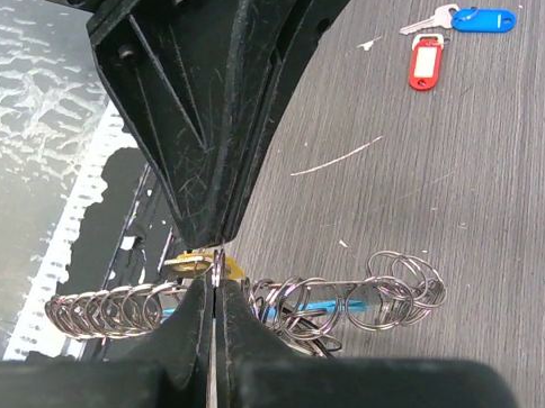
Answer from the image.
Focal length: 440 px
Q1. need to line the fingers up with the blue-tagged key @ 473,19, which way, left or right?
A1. I'd say right.

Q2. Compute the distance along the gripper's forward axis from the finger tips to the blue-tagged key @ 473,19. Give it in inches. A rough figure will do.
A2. Roughly 12 inches.

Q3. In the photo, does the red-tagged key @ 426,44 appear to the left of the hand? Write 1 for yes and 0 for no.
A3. 0

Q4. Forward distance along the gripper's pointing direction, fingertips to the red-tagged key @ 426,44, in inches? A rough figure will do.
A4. About 11 inches, forward only.

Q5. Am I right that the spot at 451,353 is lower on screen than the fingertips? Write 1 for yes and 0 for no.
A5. 1.

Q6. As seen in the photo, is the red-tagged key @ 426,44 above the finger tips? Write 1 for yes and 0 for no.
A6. 1.

